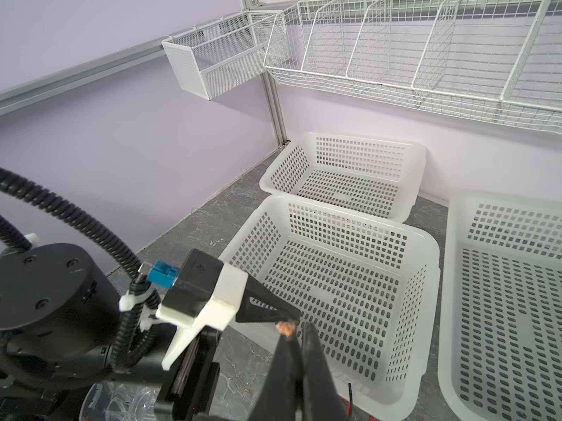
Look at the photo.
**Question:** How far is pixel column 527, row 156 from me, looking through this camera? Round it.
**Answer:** Estimated at 41 cm.

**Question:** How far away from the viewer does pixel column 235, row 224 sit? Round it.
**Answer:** The depth is 66 cm.

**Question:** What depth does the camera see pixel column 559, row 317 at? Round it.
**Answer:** That's 35 cm.

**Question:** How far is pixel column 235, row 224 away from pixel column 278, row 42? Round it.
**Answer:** About 45 cm apart.

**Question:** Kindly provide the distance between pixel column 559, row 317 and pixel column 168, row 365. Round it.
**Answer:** Around 56 cm.

